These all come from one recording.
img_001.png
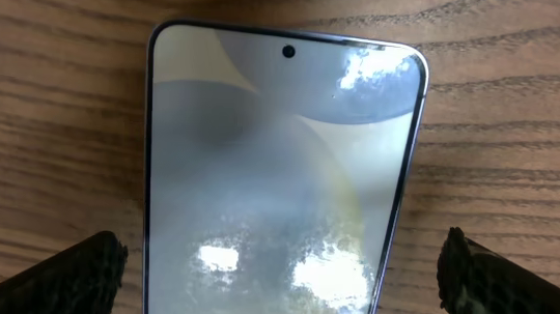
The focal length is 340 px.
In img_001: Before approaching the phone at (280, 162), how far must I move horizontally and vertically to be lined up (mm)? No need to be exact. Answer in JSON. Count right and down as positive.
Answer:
{"right_mm": -1, "down_mm": -16}
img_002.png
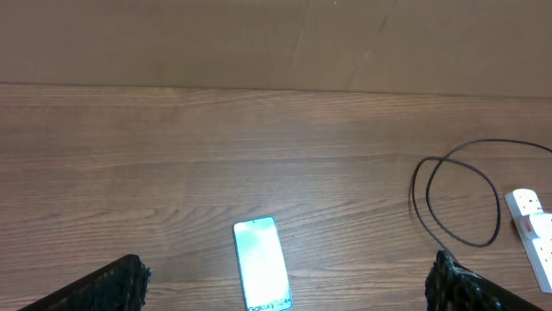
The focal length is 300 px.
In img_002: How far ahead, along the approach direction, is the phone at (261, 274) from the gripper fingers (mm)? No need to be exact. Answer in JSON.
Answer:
{"result_mm": 301}
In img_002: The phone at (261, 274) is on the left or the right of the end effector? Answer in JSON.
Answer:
{"result": "left"}
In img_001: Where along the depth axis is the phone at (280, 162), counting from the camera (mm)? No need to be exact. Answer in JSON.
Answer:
{"result_mm": 109}
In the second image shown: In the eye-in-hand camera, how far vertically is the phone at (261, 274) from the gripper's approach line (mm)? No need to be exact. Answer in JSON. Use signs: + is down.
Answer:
{"down_mm": 314}
